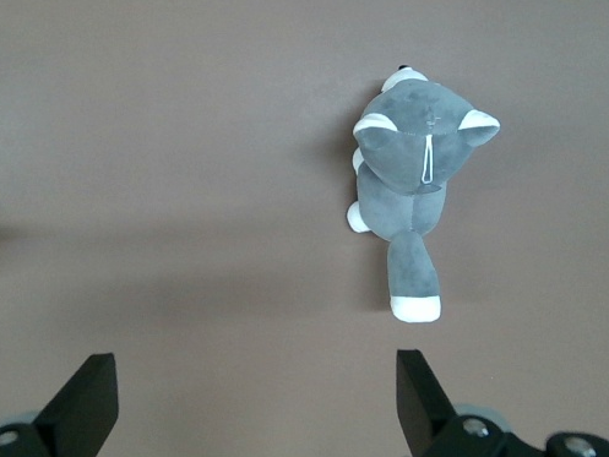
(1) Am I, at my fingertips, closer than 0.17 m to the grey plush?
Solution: No.
